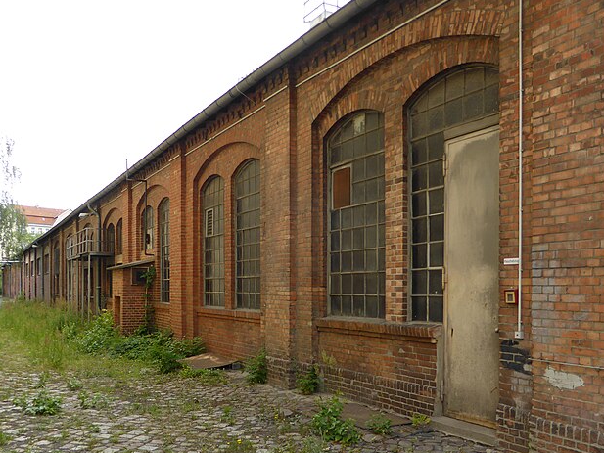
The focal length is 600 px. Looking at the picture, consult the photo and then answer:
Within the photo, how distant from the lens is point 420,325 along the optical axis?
7078mm

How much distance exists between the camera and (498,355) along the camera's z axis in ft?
19.9

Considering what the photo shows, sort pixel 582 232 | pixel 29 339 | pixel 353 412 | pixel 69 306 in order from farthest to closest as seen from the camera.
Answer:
pixel 69 306 > pixel 29 339 > pixel 353 412 > pixel 582 232

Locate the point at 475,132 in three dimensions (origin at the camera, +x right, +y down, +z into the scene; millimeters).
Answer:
(1903, -1032, 6494)

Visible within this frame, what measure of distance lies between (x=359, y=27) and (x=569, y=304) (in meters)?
4.73

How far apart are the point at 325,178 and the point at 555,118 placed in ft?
14.1

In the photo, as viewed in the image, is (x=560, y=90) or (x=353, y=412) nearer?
(x=560, y=90)

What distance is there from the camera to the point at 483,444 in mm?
5971

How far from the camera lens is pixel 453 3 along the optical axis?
6532 millimetres

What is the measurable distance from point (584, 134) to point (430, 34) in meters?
2.51

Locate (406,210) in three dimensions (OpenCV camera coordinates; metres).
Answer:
(1.31, -0.20, 7.42)

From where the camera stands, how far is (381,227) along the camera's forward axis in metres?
7.94

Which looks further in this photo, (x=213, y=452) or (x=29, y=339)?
(x=29, y=339)

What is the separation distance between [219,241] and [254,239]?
6.00ft

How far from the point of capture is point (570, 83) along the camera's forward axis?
516 centimetres

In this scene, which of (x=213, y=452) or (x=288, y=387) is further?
(x=288, y=387)

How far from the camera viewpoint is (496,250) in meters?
6.21

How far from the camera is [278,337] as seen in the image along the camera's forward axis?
32.0 ft

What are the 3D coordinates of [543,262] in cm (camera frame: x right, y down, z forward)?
(218, 33, 533)

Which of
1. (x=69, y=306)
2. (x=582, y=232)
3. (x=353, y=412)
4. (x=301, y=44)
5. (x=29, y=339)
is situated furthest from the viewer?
(x=69, y=306)

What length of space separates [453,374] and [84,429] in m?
4.34

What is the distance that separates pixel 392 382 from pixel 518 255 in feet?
8.46

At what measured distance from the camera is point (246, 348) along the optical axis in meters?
11.3
